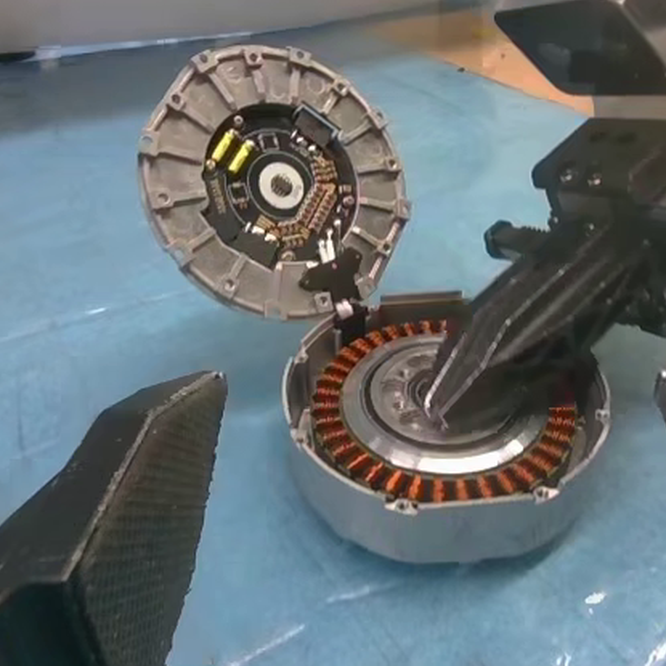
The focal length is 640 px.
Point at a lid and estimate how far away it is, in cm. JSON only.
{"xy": [270, 166], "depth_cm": 20.6}
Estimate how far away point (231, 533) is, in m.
0.18
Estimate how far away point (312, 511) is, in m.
0.19
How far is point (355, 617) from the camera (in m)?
0.16
